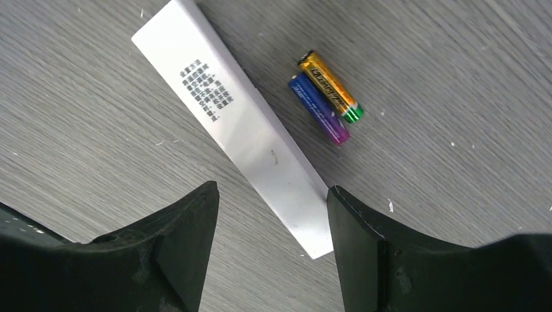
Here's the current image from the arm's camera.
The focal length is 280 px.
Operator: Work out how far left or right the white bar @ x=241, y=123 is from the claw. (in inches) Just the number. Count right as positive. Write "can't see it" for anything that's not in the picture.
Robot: -0.6
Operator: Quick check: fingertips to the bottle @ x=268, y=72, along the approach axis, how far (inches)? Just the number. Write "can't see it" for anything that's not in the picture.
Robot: can't see it
